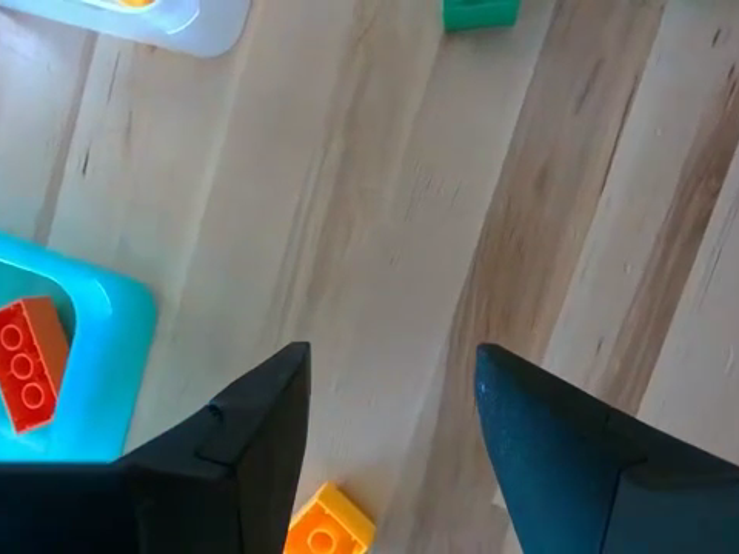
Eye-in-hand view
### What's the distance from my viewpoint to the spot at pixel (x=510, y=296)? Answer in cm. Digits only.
22.6

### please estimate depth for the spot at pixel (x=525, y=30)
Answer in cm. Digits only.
22.1

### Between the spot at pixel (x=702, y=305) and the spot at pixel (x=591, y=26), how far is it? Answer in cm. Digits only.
12.7

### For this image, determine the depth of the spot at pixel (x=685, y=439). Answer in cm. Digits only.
21.5

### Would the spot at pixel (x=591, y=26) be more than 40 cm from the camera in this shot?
No

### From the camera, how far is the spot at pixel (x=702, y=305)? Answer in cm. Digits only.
21.2

